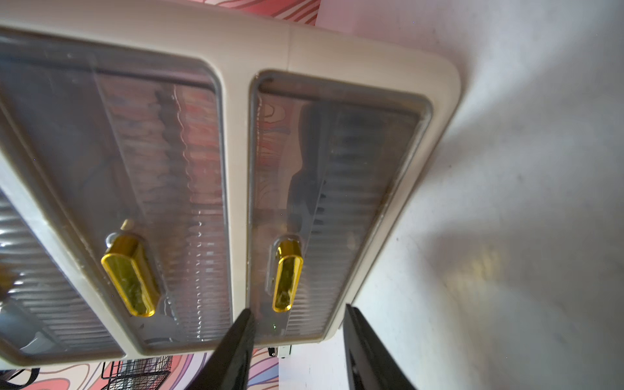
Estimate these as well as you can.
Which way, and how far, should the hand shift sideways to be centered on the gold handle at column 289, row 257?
0.3 in left
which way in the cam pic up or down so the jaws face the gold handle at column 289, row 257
up
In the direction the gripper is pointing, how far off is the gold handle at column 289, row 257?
0.9 in
